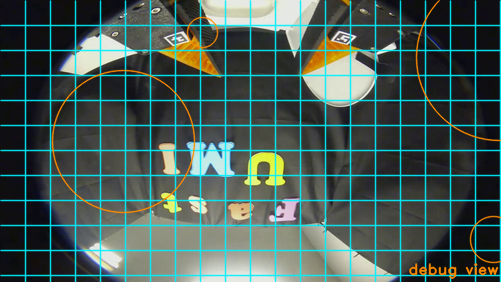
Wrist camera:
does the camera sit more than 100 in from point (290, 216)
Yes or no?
No.
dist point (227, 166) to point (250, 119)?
Taking depth into account, point (227, 166) and point (250, 119) are 18 in apart.
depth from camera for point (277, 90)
From where the picture was taken, point (277, 90) is about 39 in away.
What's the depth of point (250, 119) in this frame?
From the viewpoint of this photo, point (250, 119) is 41 in away.
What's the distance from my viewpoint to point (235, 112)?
The distance from the camera to point (235, 112) is 41 in.
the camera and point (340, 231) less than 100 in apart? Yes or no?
Yes.
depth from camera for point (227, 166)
Along the camera's viewing axis, point (227, 166) is 45 in out.
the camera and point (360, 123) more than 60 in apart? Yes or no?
No.
